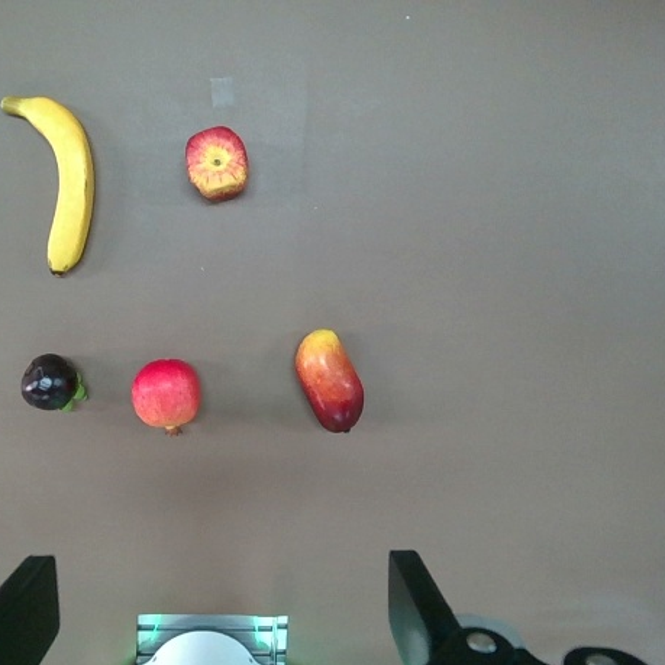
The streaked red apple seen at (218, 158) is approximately 6.0cm in width.
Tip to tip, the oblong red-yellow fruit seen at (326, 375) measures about 11.6cm.
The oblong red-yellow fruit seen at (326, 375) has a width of 6.1cm.
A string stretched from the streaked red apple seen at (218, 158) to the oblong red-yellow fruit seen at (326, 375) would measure 25.5cm.
